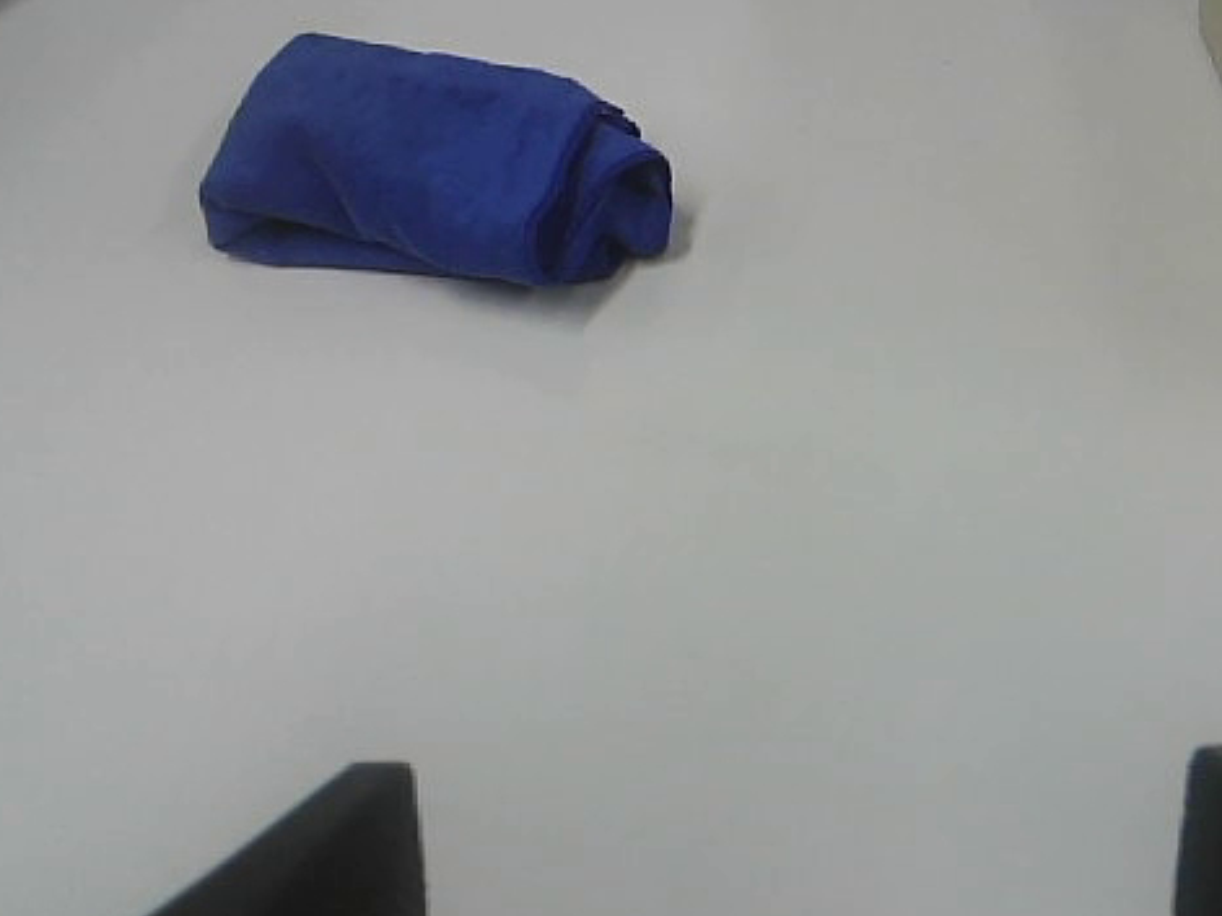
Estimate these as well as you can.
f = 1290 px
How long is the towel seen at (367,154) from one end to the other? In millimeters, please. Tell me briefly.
The span of the towel seen at (367,154) along its longest direction is 166 millimeters.
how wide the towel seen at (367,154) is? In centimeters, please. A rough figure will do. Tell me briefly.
To grasp the towel seen at (367,154), the gripper must open about 8 centimeters.
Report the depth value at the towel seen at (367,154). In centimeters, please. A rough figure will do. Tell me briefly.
The range from the camera to the towel seen at (367,154) is 46 centimeters.
